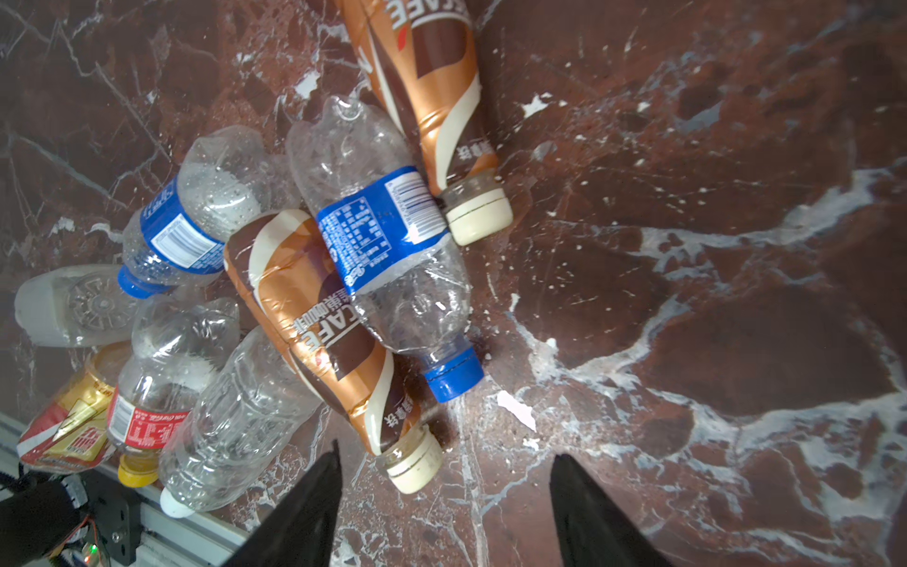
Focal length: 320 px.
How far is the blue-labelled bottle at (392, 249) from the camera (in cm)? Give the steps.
Actual span ≈ 15.3 cm
Opposite edges: (324, 109), (462, 393)
Span in pixels = √((462 - 324)² + (393 - 109)²) = 316 px
Depth = focal length · actual span / span in pixels = 320 · 15.3 / 316 = 15.5 cm
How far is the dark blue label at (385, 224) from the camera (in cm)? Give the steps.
Actual span ≈ 5.9 cm
Opposite edges: (330, 255), (433, 199)
Span in pixels = √((433 - 330)² + (255 - 199)²) = 117 px
Depth = focal length · actual span / span in pixels = 320 · 5.9 / 117 = 16.1 cm
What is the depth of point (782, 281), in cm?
14.1
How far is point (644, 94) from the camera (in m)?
0.154
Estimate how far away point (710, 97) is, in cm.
14.6
